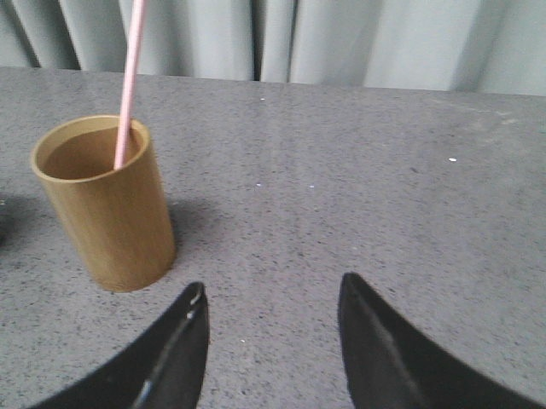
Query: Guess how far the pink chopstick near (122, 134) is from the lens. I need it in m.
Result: 0.320 metres from the camera.
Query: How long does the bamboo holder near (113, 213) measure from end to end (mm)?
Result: Looks like 147 millimetres.
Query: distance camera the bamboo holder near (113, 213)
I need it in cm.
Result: The camera is 29.6 centimetres from the bamboo holder near (113, 213).
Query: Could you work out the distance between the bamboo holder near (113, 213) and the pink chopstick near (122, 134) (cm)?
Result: They're about 6.4 centimetres apart.
